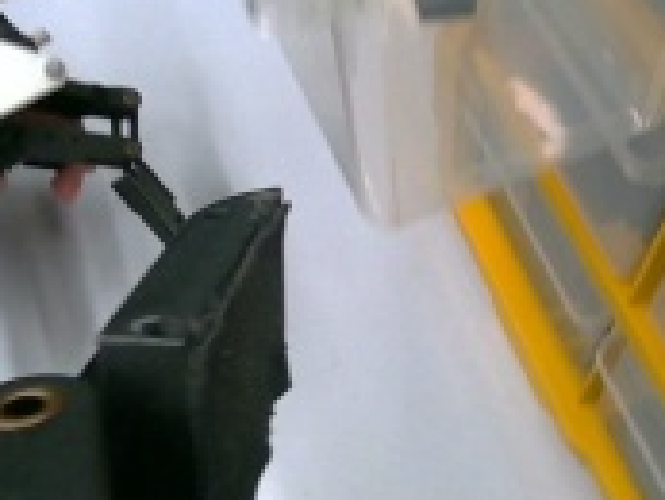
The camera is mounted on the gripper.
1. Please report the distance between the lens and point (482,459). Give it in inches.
15 in
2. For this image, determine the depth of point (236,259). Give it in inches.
3 in
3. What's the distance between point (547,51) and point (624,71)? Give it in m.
0.02 m
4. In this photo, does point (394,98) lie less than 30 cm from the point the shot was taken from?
yes
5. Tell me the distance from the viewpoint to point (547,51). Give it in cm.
15 cm
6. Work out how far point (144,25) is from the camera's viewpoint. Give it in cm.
51 cm
